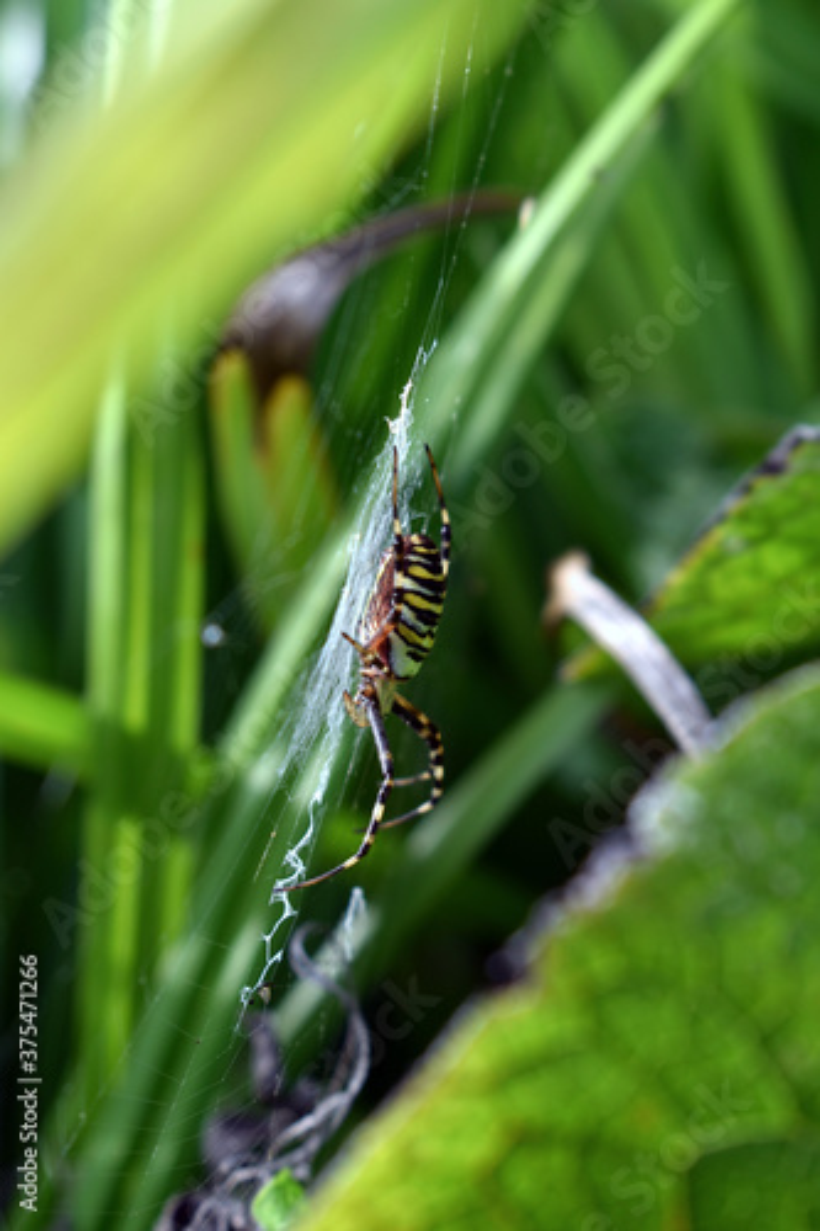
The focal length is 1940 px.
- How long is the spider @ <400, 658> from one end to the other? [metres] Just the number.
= 0.036
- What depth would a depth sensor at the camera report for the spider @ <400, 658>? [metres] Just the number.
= 0.166
